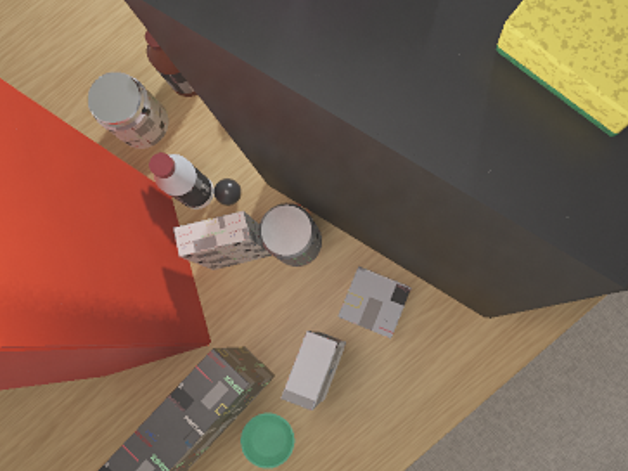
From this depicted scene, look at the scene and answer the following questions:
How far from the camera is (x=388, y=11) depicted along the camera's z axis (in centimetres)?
43.5

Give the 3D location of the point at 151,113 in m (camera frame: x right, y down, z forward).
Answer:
(-0.225, -0.168, 0.989)

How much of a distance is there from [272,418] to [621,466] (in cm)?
109.1

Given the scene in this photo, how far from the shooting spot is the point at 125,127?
0.969m

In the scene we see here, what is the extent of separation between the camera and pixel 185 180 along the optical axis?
0.922 metres

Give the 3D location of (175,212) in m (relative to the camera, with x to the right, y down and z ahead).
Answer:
(-0.204, -0.034, 1.042)

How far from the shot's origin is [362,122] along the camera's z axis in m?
0.427

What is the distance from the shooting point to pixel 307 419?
3.210 feet

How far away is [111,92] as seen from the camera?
96.0 centimetres

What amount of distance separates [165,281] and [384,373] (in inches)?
13.12

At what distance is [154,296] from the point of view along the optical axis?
820mm

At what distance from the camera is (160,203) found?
972 mm
